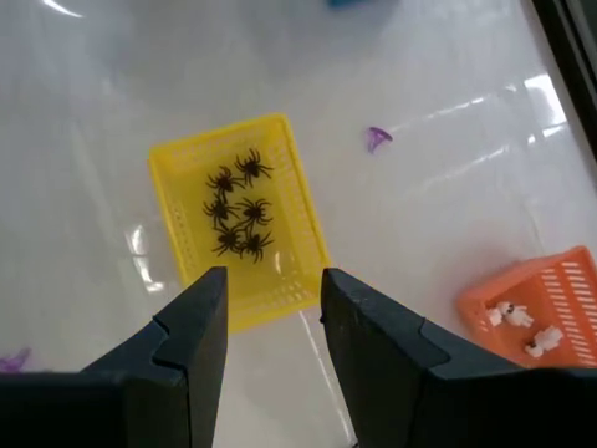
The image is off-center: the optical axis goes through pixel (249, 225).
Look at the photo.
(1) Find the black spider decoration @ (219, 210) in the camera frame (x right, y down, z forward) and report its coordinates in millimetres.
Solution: (-24, -10, 360)
